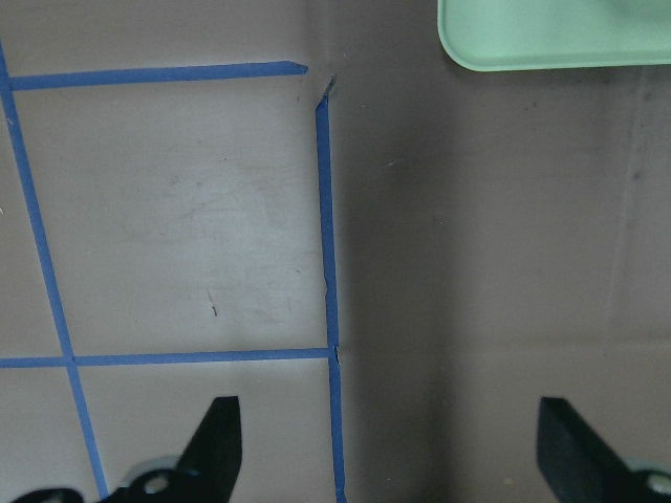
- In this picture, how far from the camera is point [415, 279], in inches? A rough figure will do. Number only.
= 17
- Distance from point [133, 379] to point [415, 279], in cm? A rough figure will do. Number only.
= 28
